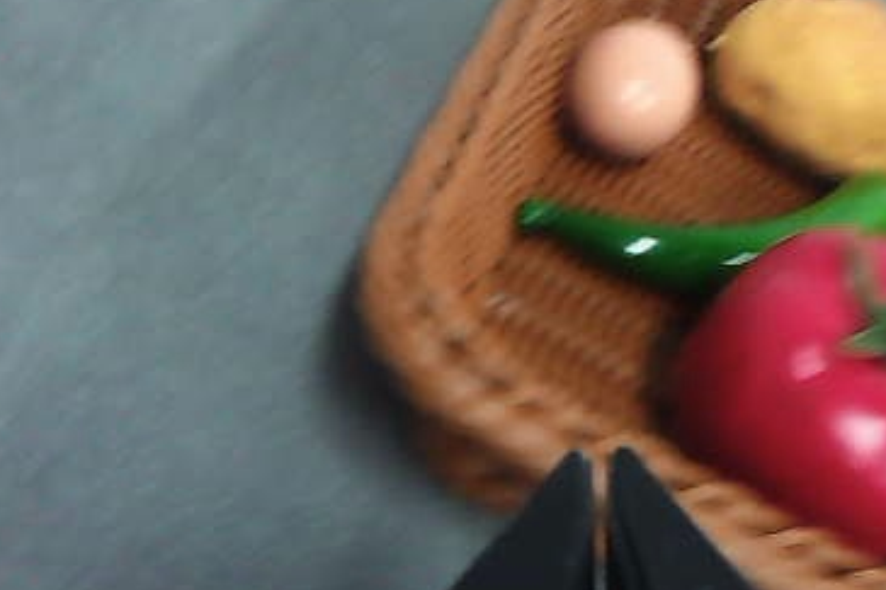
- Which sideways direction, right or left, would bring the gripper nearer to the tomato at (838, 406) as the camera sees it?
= right
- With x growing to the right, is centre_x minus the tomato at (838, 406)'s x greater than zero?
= no
